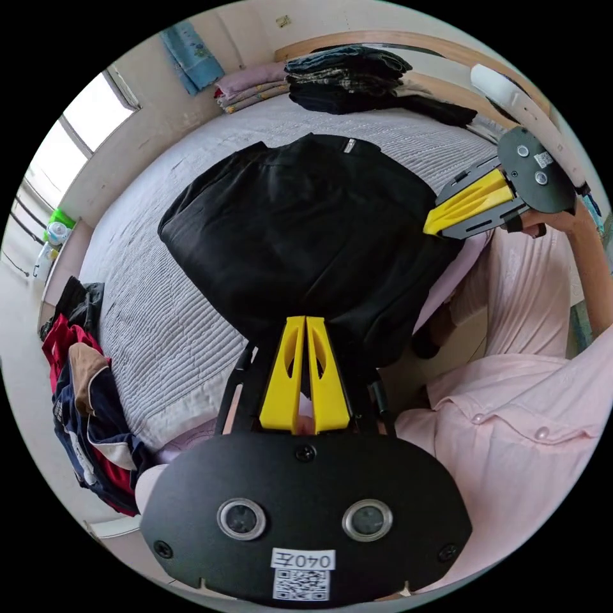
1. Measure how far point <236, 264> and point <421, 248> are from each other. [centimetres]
Roughly 22.8 cm.
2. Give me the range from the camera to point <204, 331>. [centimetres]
Roughly 23.5 cm.
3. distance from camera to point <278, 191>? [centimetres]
Roughly 25.0 cm.
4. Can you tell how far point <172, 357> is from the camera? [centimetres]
Roughly 22.8 cm.
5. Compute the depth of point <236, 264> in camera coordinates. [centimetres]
Roughly 20.5 cm.
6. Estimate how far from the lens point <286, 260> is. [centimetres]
Roughly 20.4 cm.
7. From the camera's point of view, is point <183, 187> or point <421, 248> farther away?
Point <183, 187>.
